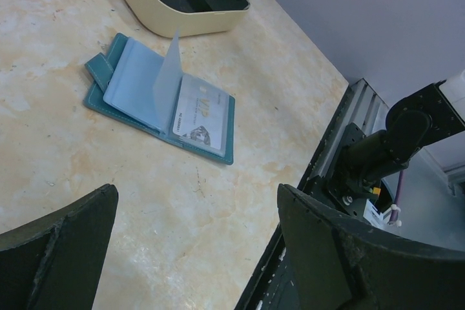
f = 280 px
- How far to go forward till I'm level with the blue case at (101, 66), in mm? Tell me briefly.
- 147 millimeters more.
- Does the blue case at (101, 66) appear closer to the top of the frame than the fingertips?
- Yes.
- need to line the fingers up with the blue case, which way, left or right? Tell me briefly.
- left
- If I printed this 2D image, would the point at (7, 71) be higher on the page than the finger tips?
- Yes.
